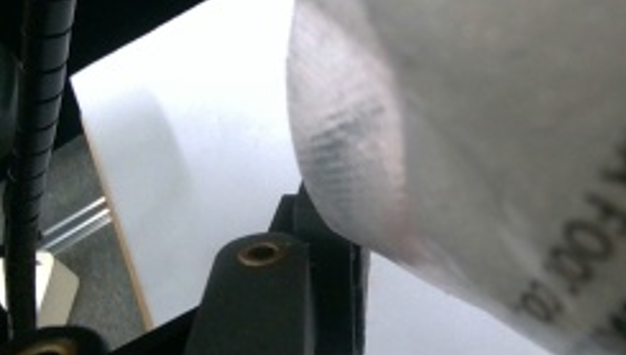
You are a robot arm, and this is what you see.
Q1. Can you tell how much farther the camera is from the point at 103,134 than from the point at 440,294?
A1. About 139mm.

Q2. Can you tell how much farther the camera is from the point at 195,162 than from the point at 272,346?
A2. About 255mm.

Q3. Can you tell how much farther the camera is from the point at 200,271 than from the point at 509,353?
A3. About 76mm.

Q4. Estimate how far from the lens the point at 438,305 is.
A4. About 223mm.

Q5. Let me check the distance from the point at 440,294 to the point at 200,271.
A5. About 117mm.

